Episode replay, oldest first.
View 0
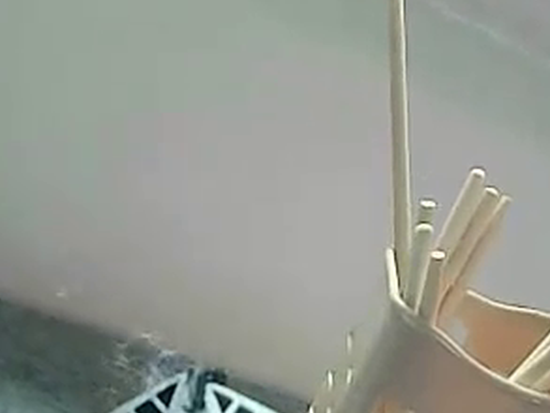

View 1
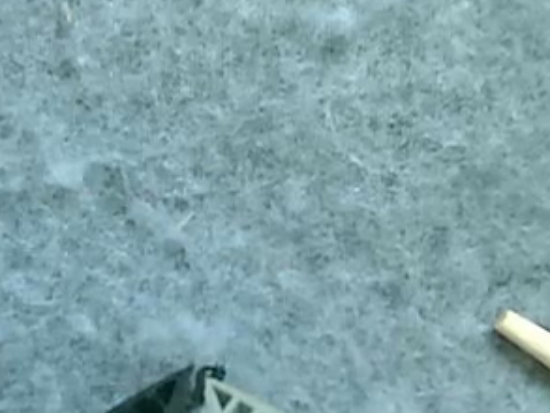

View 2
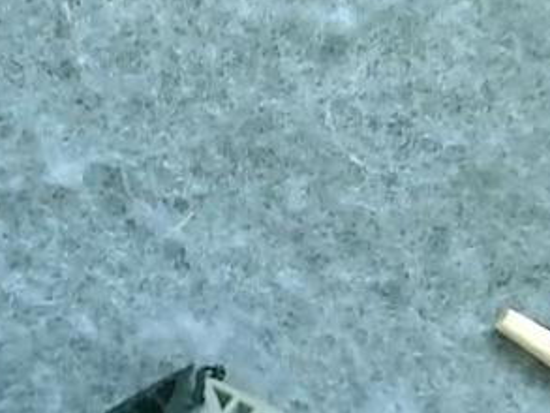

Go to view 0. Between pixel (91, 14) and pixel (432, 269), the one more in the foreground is pixel (432, 269).
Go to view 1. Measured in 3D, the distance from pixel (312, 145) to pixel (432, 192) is 21 mm.
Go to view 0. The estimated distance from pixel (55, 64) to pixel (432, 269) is 268 mm.
